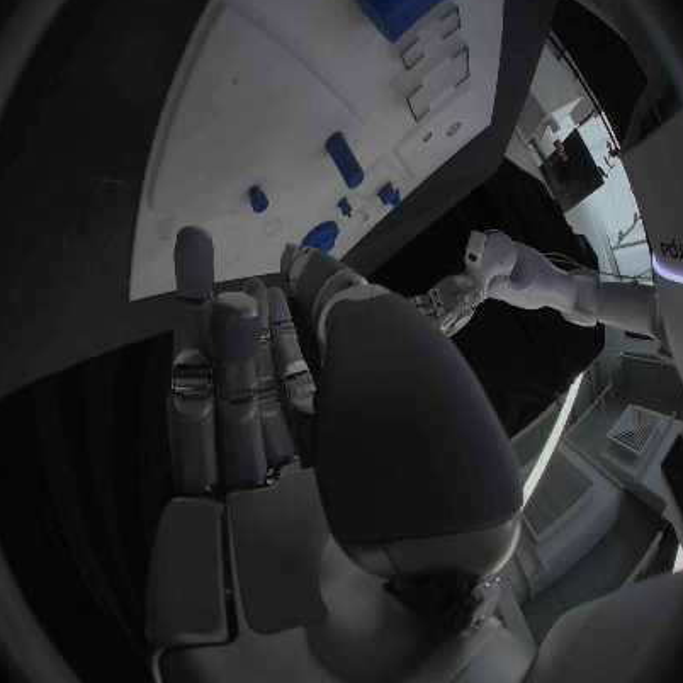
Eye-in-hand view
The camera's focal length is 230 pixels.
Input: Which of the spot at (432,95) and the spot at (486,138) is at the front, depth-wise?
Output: the spot at (432,95)
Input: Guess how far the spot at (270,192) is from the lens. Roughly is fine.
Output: 173 mm
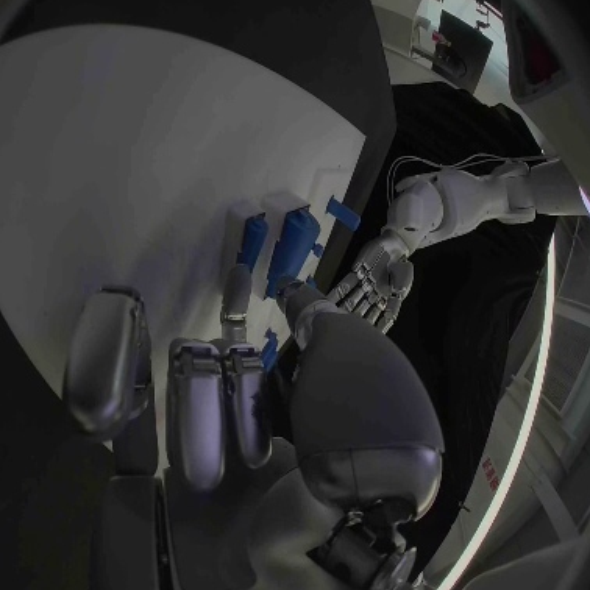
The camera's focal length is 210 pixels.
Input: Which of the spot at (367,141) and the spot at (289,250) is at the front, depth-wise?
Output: the spot at (289,250)
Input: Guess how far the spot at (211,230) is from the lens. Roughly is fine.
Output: 123 mm
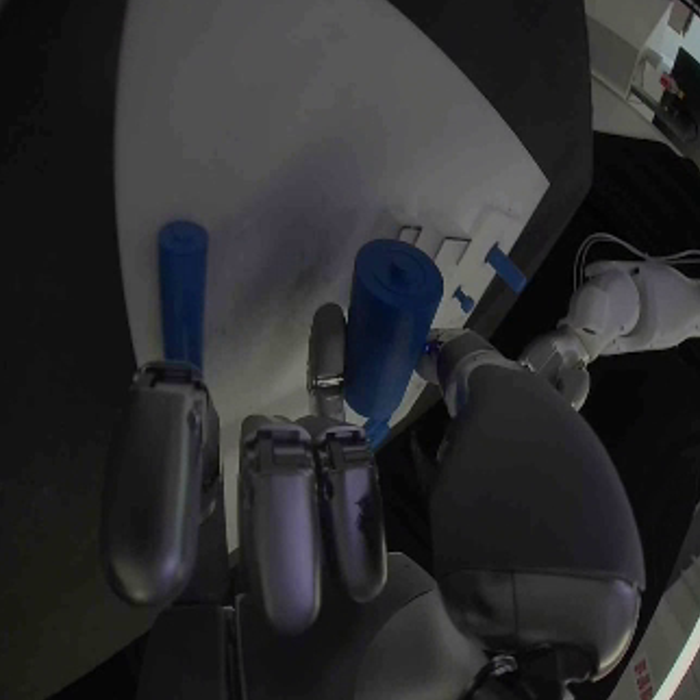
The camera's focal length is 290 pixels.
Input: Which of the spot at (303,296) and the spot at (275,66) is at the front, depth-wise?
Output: the spot at (275,66)
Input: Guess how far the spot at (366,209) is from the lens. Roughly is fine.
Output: 131 mm
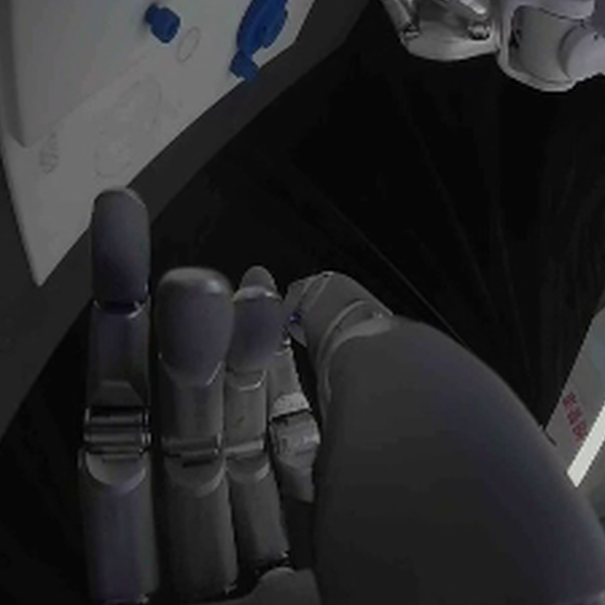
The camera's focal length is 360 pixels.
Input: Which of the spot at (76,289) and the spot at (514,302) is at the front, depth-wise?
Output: the spot at (76,289)
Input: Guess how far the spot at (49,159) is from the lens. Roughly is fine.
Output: 160 mm
